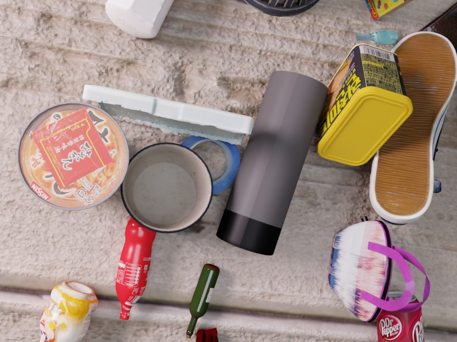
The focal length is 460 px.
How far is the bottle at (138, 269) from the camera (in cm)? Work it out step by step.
Opposite edges: (141, 225), (123, 320)
Actual size ≈ 13.1 cm
Size in the image = √((141 - 123)² + (320 - 225)²) = 97 px
Distance = focal length × actual size / size in the image = 460 × 13.1 / 97 = 62.1 cm
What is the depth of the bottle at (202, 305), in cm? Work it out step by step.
Opposite edges: (212, 264), (188, 338)
Actual size ≈ 11.0 cm
Size in the image = √((212 - 188)² + (338 - 264)²) = 78 px
Distance = focal length × actual size / size in the image = 460 × 11.0 / 78 = 64.9 cm
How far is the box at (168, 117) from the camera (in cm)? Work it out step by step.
Opposite edges: (82, 98), (250, 133)
Actual size ≈ 21.4 cm
Size in the image = √((250 - 82)² + (133 - 98)²) = 172 px
Distance = focal length × actual size / size in the image = 460 × 21.4 / 172 = 57.2 cm
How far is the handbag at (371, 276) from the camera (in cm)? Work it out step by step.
Opposite edges: (372, 220), (372, 321)
Actual size ≈ 13.5 cm
Size in the image = 321 - 220 = 101 px
Distance = focal length × actual size / size in the image = 460 × 13.5 / 101 = 61.5 cm
